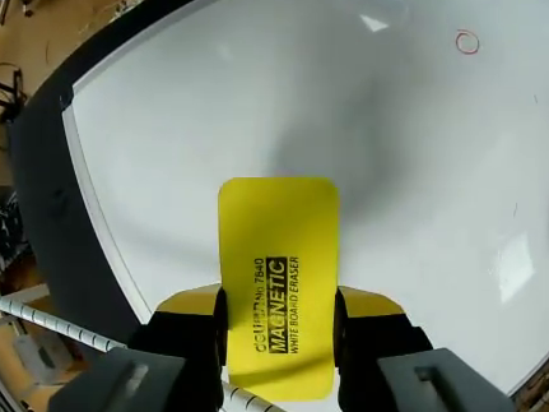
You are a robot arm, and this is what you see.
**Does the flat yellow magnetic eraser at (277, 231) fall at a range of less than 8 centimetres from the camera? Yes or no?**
No.

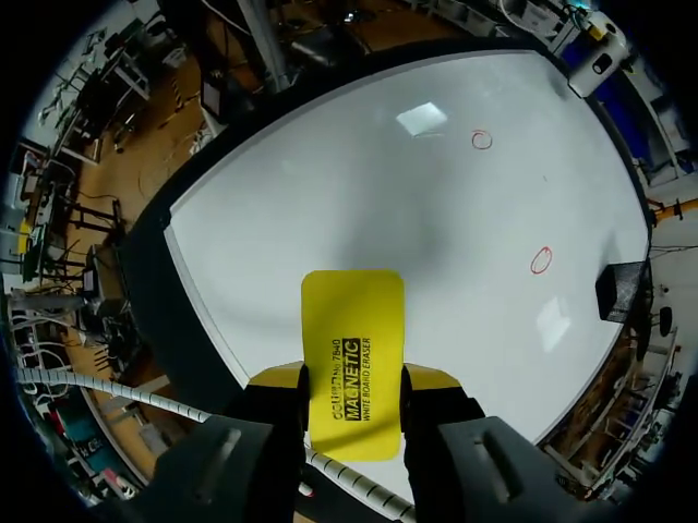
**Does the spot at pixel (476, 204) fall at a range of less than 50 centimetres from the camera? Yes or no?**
Yes.

